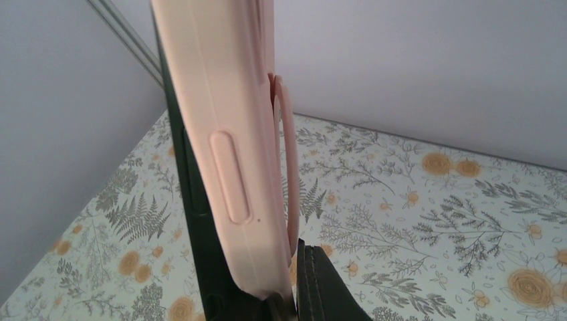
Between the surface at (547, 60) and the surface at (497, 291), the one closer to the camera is the surface at (547, 60).
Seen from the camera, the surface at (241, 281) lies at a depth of fifty-eight millimetres.
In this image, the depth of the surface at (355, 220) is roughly four hundred fourteen millimetres.
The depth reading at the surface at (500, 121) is three hundred fifty-seven millimetres.
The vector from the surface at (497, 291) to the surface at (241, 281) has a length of three hundred eighty-one millimetres.
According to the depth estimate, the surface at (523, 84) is three hundred three millimetres from the camera.
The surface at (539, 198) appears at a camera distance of three hundred fifty-seven millimetres.
